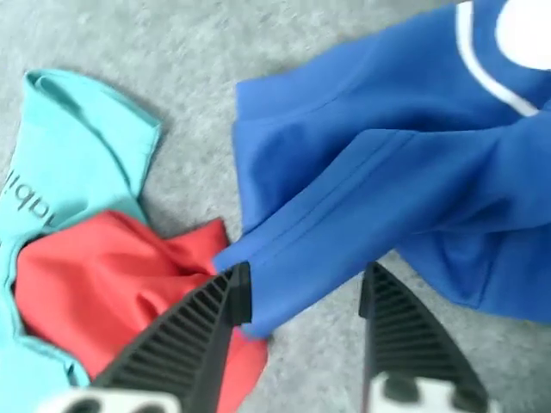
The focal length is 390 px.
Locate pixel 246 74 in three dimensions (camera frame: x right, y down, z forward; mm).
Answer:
(-17, -80, 233)

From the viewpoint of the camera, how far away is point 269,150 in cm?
19.0

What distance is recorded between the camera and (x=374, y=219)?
162 millimetres

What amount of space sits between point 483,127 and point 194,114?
0.16m

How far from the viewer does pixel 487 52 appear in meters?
0.18

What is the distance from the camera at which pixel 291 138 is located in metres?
0.19

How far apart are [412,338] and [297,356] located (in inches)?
5.35

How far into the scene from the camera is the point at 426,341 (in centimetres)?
8.9

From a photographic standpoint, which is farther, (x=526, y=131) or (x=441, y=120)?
(x=441, y=120)

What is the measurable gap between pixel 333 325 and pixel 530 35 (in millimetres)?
167

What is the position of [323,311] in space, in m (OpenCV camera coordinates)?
(0.027, 0.057, 0.211)

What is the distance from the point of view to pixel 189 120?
0.805 feet

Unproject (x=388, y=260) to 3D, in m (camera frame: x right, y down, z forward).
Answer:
(0.059, 0.027, 0.202)

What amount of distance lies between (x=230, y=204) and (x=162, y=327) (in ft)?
0.46

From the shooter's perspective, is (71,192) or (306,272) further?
(71,192)

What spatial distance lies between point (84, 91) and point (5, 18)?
0.414 feet

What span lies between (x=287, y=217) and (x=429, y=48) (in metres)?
0.10

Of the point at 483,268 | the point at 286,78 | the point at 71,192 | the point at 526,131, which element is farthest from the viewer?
the point at 71,192

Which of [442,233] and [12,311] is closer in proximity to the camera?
[442,233]

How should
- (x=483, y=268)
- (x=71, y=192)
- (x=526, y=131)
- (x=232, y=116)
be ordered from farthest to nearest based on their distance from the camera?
(x=71, y=192)
(x=232, y=116)
(x=483, y=268)
(x=526, y=131)

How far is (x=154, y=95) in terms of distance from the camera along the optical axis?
255 mm

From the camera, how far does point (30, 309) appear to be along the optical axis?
206mm

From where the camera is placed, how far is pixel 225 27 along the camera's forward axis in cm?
23.9
